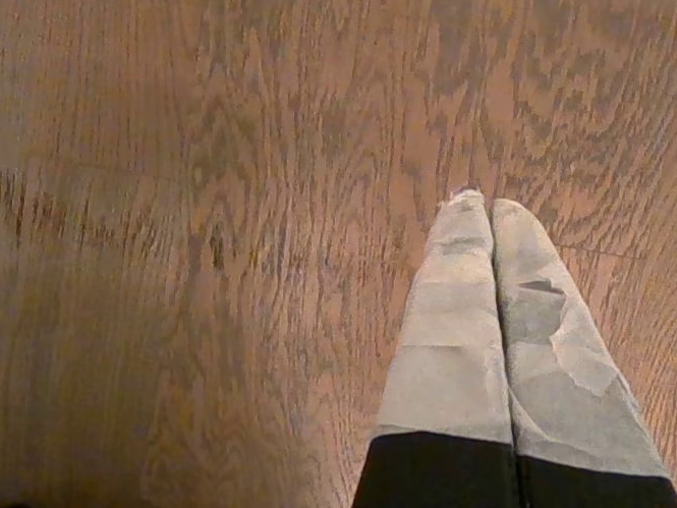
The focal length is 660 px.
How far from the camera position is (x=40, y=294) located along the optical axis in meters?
0.605

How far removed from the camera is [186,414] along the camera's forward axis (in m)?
0.605

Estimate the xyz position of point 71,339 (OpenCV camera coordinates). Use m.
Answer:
(-0.230, 0.075, 0.607)

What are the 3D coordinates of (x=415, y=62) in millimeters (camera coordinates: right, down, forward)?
(66, -161, 549)

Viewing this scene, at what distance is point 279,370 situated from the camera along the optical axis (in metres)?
0.592

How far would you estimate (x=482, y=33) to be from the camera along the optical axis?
540 millimetres

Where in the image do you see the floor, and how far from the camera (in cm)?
[76,138], 58.5 cm

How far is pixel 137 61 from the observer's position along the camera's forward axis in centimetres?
57.2

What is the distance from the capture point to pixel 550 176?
0.548 metres

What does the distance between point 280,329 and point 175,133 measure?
0.189 m

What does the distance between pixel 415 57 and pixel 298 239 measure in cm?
18.4

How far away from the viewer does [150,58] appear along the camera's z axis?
1.874ft

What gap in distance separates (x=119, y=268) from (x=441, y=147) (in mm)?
296

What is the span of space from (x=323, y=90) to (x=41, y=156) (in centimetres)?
24.6

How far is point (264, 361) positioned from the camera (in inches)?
23.31
